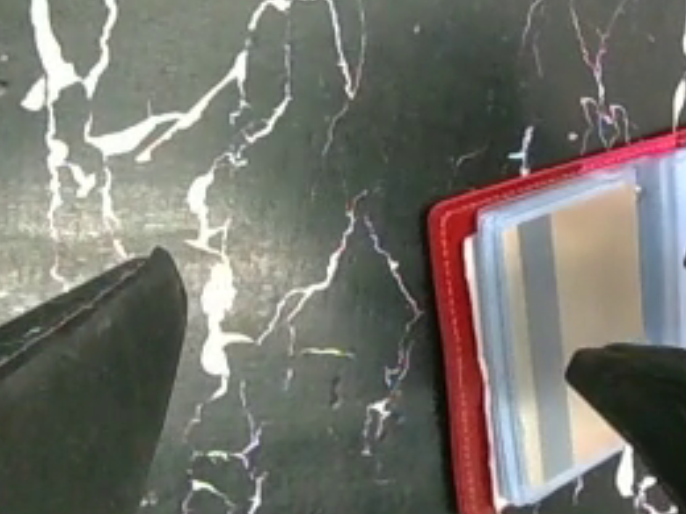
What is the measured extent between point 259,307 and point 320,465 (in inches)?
2.04

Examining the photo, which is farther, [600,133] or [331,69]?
[600,133]

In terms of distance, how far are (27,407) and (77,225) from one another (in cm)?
14.2

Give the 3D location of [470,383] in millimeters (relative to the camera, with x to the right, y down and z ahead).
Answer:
(38, 37, 307)

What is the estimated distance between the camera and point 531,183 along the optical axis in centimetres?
30.7

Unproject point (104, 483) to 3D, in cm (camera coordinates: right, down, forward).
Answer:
(-2.7, 2.6, 12.9)

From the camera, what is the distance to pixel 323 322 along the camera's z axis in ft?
0.94

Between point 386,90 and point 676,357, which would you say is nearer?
point 676,357

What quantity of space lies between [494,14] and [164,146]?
0.10 metres

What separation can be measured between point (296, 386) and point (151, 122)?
0.08 metres

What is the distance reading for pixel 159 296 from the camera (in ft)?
0.48

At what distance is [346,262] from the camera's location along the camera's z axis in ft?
0.93

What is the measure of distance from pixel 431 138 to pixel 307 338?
0.211 feet

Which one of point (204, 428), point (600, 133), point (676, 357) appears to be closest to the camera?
point (676, 357)

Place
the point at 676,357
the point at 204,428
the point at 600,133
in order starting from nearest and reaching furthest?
the point at 676,357 < the point at 204,428 < the point at 600,133

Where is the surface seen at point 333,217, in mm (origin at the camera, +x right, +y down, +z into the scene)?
(-2, -11, 279)

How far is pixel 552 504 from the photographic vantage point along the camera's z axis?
347 mm

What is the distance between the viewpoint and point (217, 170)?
26.0cm

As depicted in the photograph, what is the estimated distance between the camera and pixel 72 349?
0.12m

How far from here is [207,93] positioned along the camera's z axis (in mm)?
253

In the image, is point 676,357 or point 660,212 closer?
point 676,357

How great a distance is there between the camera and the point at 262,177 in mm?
266

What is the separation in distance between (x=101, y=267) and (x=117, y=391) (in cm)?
12.4
